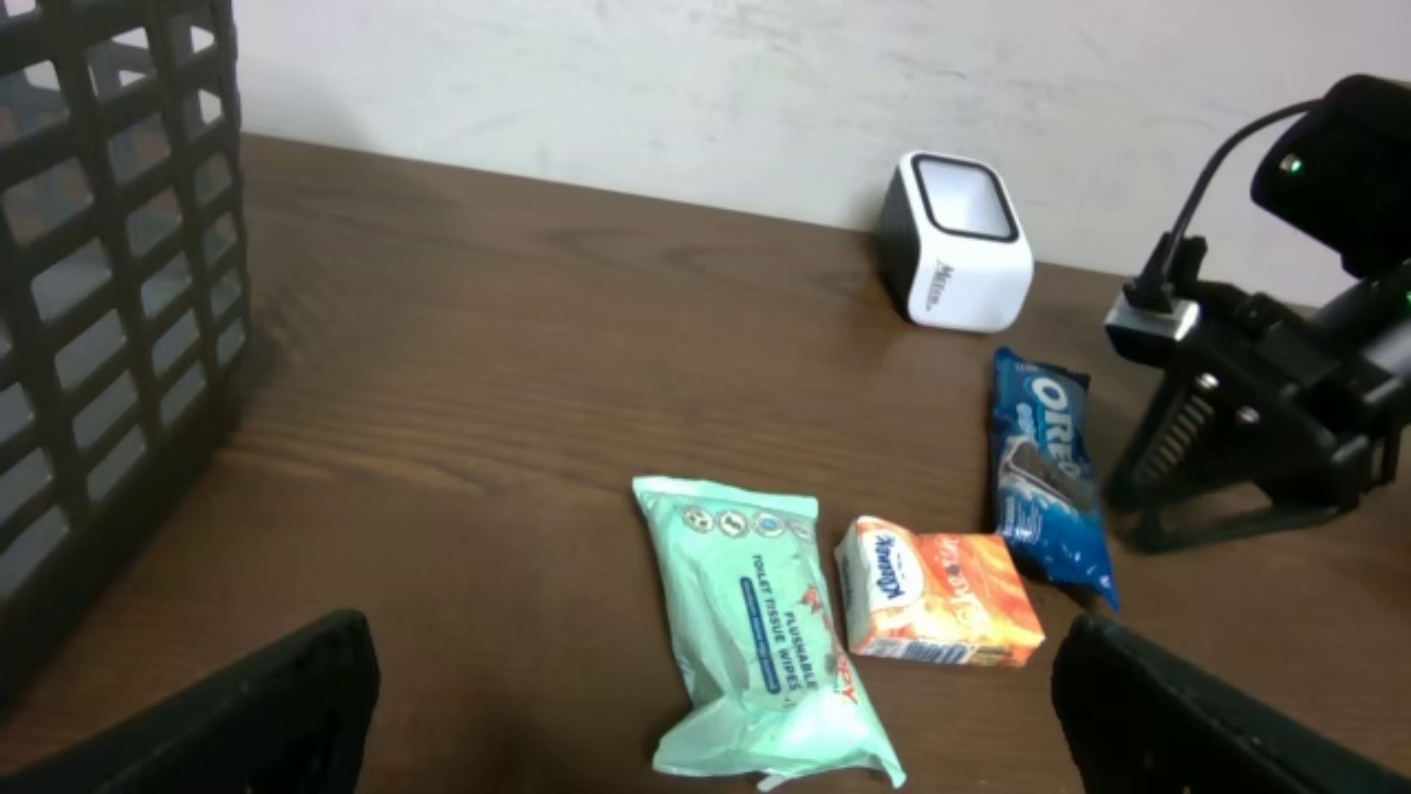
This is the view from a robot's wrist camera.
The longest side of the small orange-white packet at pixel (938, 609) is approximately 7.4 cm.
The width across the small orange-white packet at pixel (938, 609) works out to 5.2 cm.
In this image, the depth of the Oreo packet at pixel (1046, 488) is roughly 35.3 cm.
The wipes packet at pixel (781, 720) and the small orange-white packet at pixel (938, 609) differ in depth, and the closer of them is the wipes packet.
